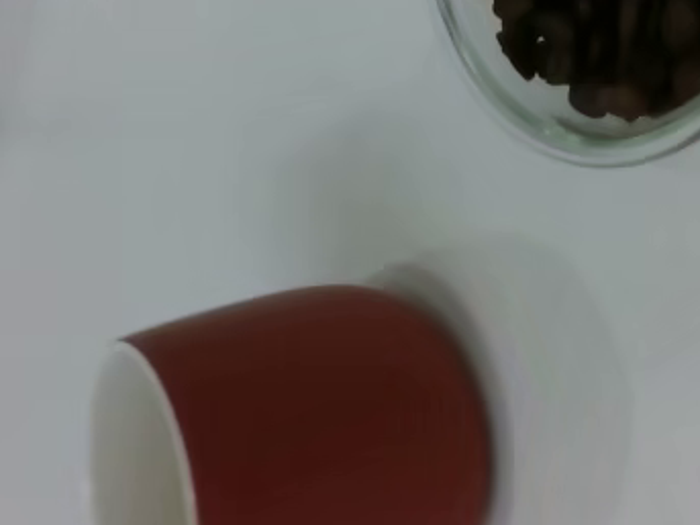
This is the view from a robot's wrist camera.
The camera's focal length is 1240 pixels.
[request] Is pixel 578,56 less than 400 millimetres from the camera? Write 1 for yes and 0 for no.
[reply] 1
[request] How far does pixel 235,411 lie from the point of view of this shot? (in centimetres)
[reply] 30 centimetres
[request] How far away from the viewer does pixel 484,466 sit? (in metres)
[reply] 0.33 metres
